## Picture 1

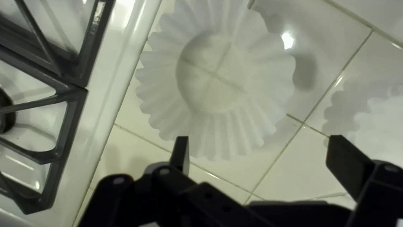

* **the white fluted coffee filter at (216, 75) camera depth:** 28.0 cm.
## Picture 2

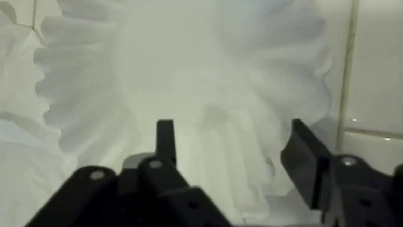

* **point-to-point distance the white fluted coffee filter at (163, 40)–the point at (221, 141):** 6.7 cm.
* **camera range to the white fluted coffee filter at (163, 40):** 21.9 cm.
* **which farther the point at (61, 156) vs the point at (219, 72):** The point at (61, 156).
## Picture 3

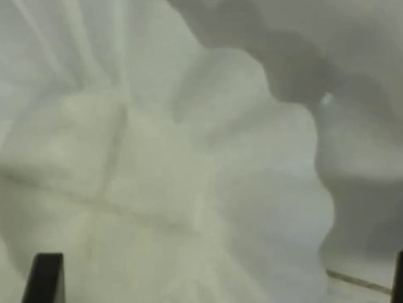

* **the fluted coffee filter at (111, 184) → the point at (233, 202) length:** 4.7 cm.
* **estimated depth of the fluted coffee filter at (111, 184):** 22.4 cm.
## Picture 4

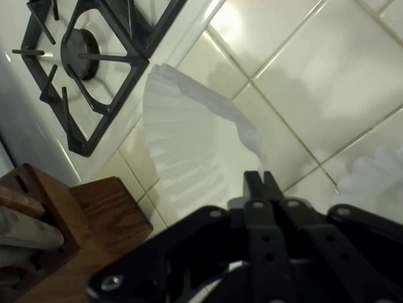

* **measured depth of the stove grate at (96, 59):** 47.0 cm.
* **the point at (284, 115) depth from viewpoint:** 31.2 cm.
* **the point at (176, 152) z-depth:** 22.6 cm.
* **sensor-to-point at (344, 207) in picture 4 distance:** 12.3 cm.
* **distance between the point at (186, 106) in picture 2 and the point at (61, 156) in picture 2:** 11.5 cm.
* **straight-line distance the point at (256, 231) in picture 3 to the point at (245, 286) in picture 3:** 1.9 cm.
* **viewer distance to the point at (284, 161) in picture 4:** 32.0 cm.
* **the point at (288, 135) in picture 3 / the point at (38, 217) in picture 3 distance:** 10.1 cm.
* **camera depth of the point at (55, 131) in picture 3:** 21.8 cm.
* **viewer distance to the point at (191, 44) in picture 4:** 36.9 cm.
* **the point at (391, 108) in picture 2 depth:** 21.6 cm.
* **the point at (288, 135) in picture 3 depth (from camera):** 18.2 cm.
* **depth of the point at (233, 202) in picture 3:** 20.8 cm.
